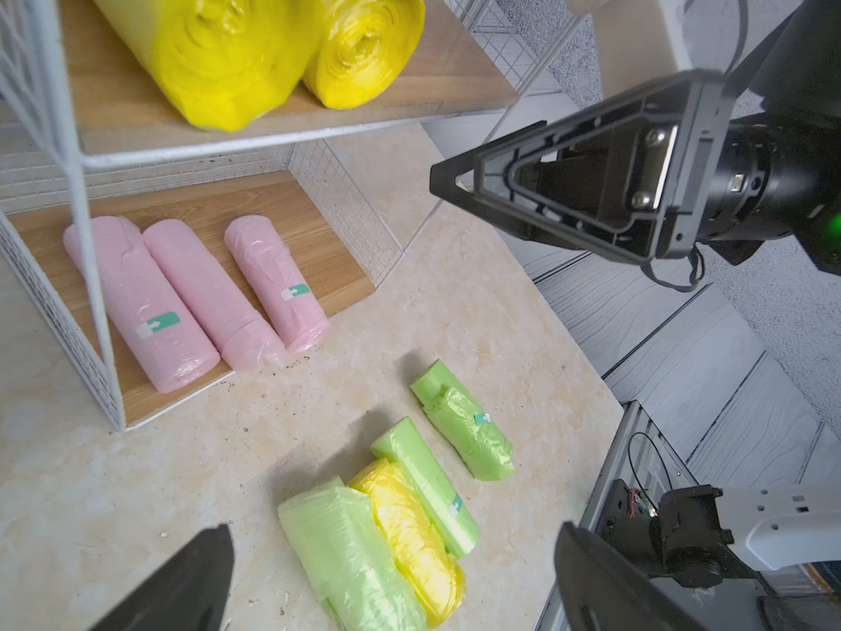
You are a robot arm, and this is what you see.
What's the span of the pink roll near [257, 246] along its longest direction? Reply in plain English.
133 millimeters or so.
What's the length of the vector from the smooth light-brown wooden board near [271, 195] to the pink roll near [257, 246]? Reply in plain English.
Roughly 124 millimeters.
The pink roll near [257, 246]: how wide? Reply in plain English.
Best guess: 45 millimeters.
The smooth light-brown wooden board near [271, 195] or the pink roll near [257, 246], farther from camera? Reply in plain English.
The farther one is the smooth light-brown wooden board.
